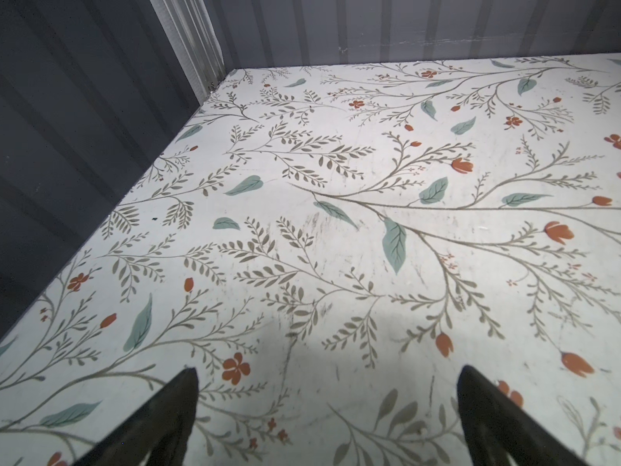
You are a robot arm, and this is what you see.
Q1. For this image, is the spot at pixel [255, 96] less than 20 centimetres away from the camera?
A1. No

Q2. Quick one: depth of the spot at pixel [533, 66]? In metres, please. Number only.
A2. 0.26

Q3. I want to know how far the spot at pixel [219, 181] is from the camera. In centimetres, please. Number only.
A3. 23

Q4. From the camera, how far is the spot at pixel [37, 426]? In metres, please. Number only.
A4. 0.14

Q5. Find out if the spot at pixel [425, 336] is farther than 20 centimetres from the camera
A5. No

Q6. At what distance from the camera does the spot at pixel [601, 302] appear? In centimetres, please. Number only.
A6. 12

